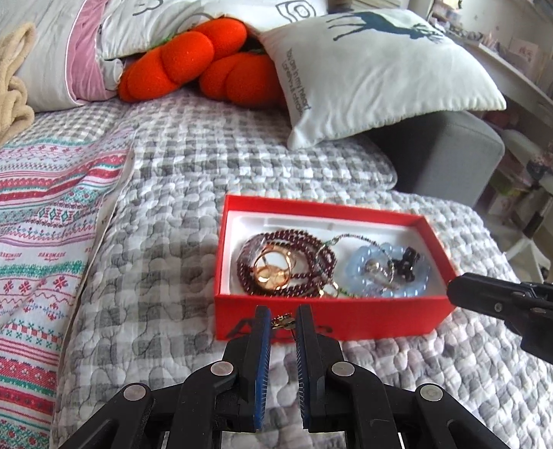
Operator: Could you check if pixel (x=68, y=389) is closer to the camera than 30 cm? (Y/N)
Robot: Y
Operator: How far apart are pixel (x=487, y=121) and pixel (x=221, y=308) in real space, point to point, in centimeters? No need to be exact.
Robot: About 157 cm
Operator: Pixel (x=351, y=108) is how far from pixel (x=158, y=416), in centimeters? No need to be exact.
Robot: About 44 cm
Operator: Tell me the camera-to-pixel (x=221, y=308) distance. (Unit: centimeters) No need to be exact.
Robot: About 16 cm
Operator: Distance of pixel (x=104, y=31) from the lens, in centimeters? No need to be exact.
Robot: About 55 cm
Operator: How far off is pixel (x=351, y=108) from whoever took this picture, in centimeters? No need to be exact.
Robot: About 40 cm
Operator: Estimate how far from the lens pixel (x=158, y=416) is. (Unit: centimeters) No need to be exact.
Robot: About 6 cm
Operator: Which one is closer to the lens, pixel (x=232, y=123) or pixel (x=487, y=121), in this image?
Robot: Pixel (x=232, y=123)
